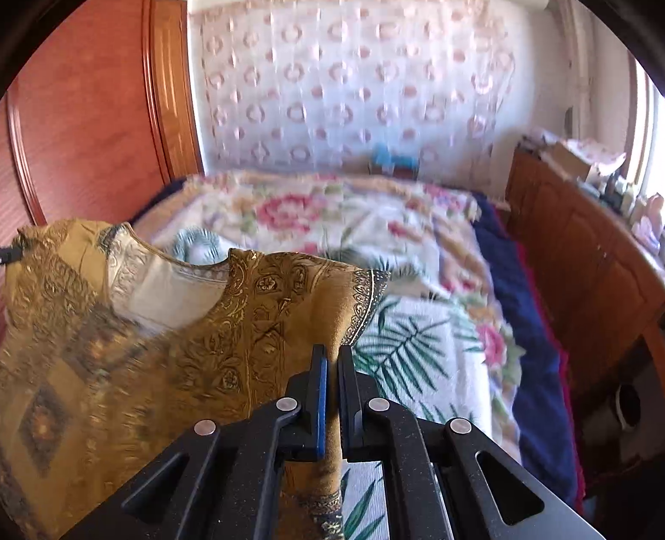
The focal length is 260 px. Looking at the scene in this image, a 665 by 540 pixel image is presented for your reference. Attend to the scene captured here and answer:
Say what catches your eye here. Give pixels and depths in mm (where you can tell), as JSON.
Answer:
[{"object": "palm-leaf towel", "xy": [418, 353], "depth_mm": 197}, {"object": "wooden cabinet", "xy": [589, 250]}, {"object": "floral bedspread", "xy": [333, 217], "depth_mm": 906}, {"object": "wooden wardrobe", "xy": [85, 122]}]

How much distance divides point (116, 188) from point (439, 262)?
1.21 metres

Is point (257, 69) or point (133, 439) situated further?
point (257, 69)

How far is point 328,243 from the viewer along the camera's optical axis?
2.568 feet

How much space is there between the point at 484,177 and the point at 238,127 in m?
1.86

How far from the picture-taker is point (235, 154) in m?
1.89

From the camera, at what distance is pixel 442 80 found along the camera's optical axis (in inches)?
50.22

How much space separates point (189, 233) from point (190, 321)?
1.684ft

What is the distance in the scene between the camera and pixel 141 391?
157 millimetres

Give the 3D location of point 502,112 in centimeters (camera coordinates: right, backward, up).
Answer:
(114.0, -127.9, 108.7)

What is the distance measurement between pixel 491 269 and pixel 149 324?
2.646 feet

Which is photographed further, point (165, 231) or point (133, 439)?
point (165, 231)

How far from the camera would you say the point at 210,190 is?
3.516ft

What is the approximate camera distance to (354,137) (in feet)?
5.50

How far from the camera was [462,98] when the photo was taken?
4.293 ft

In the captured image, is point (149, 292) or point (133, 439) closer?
point (133, 439)

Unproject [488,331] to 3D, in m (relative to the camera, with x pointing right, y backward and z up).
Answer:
(0.359, -0.523, -0.135)

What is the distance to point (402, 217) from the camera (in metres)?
0.91
